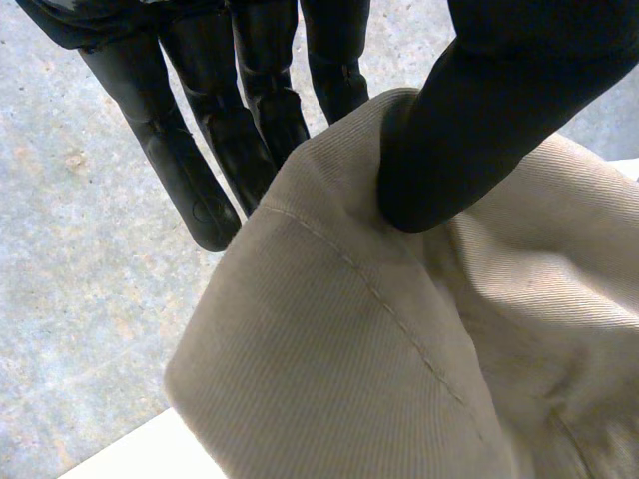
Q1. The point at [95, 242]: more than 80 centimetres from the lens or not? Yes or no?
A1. No.

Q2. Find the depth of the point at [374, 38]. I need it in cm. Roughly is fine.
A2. 73 centimetres.

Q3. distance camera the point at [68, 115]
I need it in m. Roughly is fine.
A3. 0.56 metres.

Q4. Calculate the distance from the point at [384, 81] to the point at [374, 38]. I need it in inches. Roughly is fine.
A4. 3 inches.

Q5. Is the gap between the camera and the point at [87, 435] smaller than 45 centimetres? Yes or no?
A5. No.

